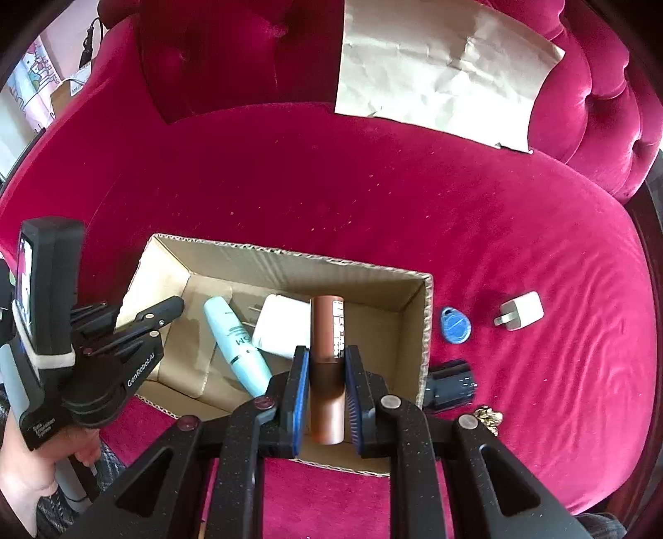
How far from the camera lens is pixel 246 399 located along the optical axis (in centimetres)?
17.9

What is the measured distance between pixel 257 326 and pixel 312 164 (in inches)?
7.31

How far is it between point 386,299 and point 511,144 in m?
0.324

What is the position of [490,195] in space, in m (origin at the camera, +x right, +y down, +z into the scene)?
(0.186, -0.105, 0.231)

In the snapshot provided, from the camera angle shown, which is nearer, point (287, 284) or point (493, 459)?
point (493, 459)

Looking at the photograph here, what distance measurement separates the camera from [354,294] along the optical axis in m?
0.182

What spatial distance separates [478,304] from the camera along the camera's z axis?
197 mm

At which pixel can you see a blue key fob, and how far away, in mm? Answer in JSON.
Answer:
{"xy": [456, 326], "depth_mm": 189}

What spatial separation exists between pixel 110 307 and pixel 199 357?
0.090 metres

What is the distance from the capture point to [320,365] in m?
0.105

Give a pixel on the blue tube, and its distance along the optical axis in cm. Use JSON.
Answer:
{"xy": [236, 344], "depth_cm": 17.3}

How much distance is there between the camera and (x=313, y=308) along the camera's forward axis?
11.7 cm

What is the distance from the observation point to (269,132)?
0.937 ft

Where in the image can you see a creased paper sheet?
[444,71]

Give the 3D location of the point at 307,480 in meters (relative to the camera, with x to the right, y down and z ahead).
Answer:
(-0.016, 0.152, 0.159)

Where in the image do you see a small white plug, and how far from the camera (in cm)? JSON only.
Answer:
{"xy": [520, 311], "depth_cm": 16.7}

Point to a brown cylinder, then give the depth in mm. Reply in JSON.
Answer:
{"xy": [327, 328], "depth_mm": 109}

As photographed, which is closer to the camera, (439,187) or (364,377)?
(364,377)

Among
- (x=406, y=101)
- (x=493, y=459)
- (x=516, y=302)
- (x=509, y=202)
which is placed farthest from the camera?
(x=406, y=101)

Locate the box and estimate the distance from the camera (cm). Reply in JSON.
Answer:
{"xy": [290, 265], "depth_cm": 16.2}

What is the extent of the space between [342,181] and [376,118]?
0.134 metres

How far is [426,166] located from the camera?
0.248 m

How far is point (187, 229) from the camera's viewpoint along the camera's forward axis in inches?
9.39
